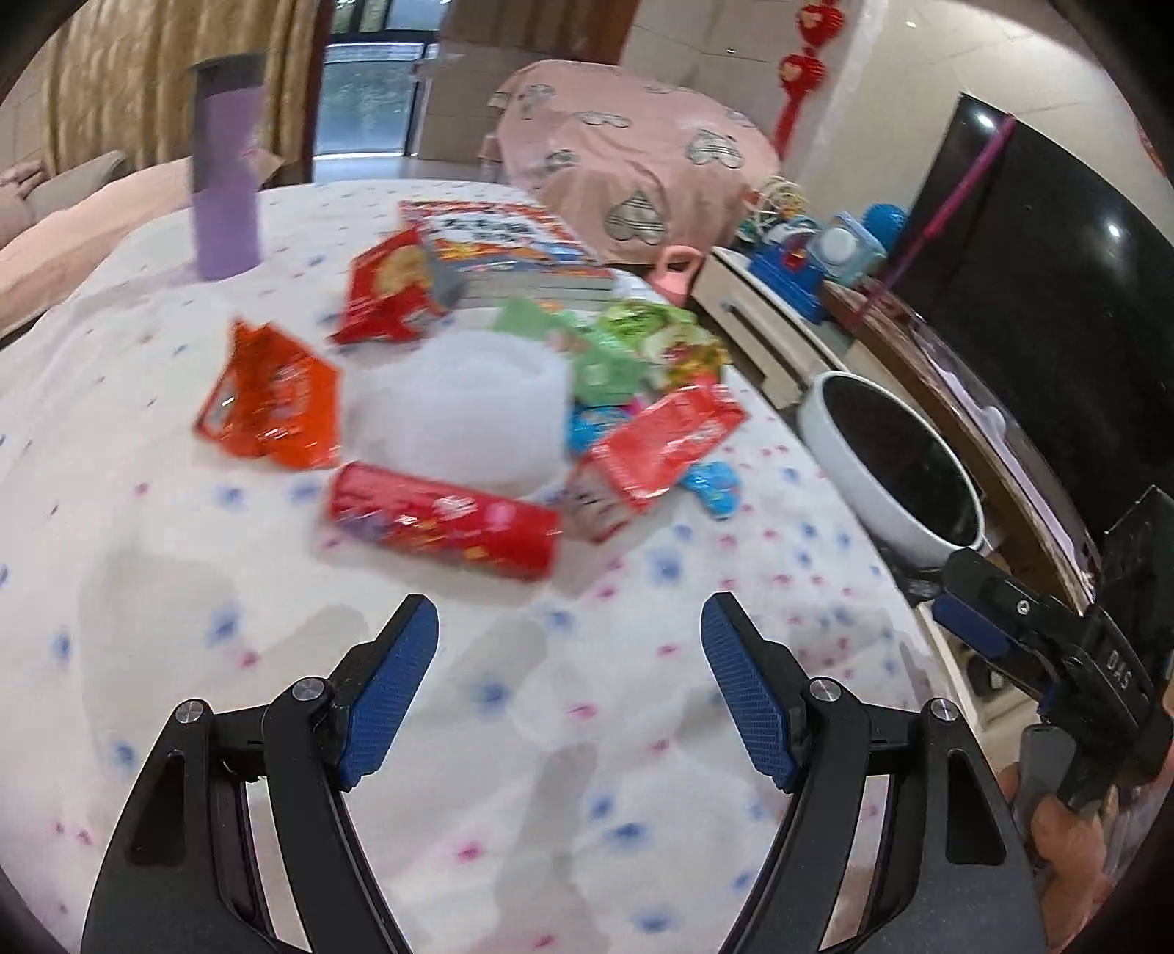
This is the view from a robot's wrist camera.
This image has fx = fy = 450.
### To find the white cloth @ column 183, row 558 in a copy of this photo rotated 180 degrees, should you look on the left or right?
Right.

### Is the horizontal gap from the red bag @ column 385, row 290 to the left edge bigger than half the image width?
No.

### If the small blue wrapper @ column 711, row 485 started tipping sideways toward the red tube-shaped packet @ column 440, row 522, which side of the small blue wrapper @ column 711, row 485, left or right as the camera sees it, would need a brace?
Left.

